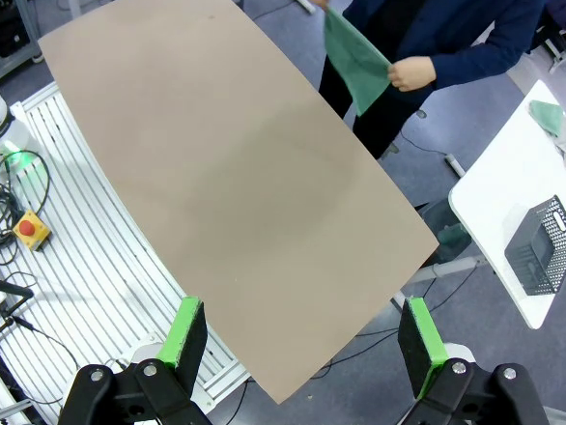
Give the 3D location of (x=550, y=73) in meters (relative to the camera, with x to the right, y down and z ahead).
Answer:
(3.293, -1.731, 3.182)

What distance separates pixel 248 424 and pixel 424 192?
164.8 cm

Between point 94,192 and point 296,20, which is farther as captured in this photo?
point 296,20

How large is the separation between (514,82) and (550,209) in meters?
2.625

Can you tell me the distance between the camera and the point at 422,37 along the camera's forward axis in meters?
0.842

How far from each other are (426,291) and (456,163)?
894mm

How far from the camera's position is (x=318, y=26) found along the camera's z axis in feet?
7.416

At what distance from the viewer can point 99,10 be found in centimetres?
86.0

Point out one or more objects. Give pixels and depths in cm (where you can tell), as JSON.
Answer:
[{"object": "basket", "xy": [542, 246], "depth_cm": 103.6}, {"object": "towel", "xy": [356, 58]}]

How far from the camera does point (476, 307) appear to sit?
1.911 meters

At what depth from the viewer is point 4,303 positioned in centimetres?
66.0

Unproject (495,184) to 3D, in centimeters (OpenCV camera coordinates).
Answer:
(72.4, -9.9, 104.6)

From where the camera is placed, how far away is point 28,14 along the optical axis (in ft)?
4.279

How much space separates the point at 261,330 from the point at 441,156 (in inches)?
76.59

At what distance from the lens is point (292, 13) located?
2.247 meters

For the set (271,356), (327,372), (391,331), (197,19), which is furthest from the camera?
(391,331)

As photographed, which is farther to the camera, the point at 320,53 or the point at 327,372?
the point at 320,53

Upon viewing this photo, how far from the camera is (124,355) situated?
0.751m
